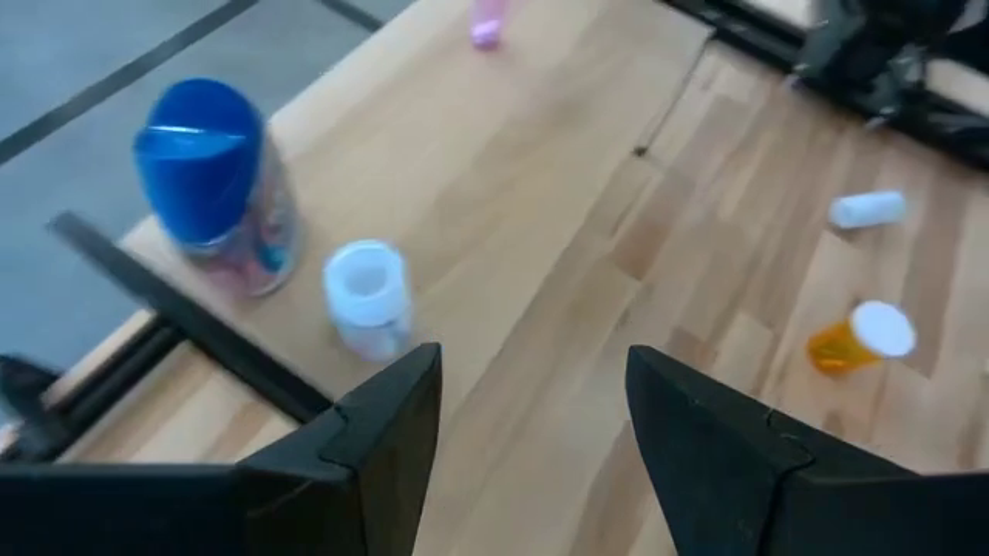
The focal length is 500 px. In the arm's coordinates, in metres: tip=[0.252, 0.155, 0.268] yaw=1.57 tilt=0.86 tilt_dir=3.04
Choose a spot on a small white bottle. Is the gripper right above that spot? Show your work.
Small white bottle: at (365, 284)
Spot straight below the gripper: (467, 502)
Gap right in the picture ≈ -0.055 m
Gap up in the picture ≈ 0.062 m
Picture right, in the arm's axes = (cos(yaw), sin(yaw)) = (cos(1.57), sin(1.57)) = (0.001, 1.000)
Picture up, in the arm's axes = (-sin(yaw), cos(yaw)) = (-1.000, 0.001)
Move = gap right · picture right + gap up · picture up = -0.055 · (0.001, 1.000) + 0.062 · (-1.000, 0.001) = (-0.062, -0.055) m
Goal = tip + move = (0.252, 0.155) + (-0.062, -0.055) = (0.190, 0.100) m
Distance to move = √((-0.062)² + (-0.055)²) = 0.083 m
Lined up (within 0.02 m)? 0.083 ≥ 0.02, so no
